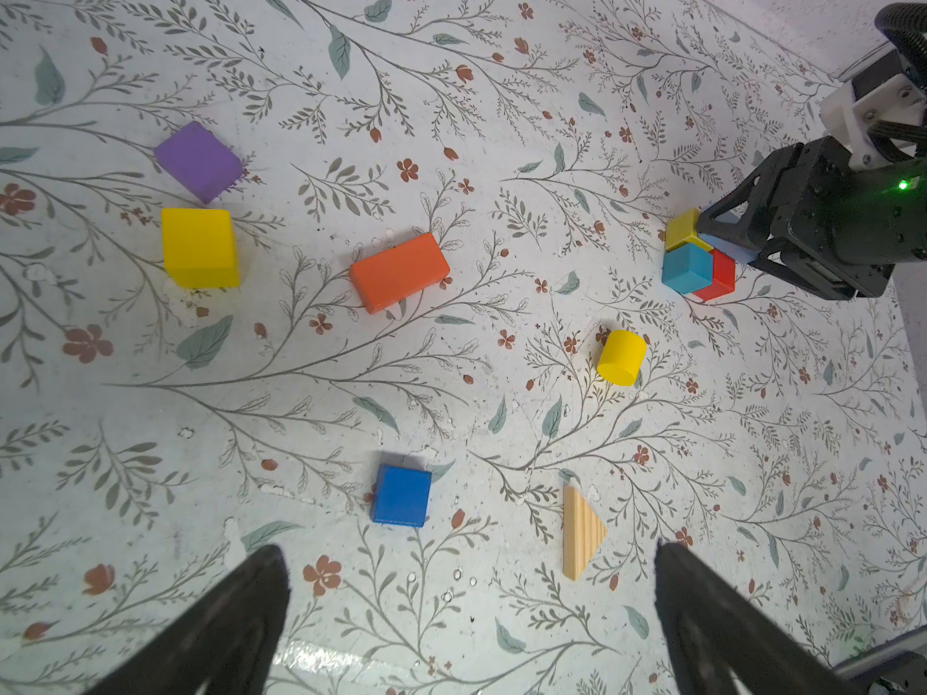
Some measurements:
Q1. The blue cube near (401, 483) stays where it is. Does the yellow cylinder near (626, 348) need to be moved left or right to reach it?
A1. Left

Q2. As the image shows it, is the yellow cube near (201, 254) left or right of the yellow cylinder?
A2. Left

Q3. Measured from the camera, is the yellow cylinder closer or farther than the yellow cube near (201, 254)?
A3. Farther

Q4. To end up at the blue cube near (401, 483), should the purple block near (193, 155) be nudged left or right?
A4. Right

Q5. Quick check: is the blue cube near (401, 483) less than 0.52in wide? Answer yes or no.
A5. No

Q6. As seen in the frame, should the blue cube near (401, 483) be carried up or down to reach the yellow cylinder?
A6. Up

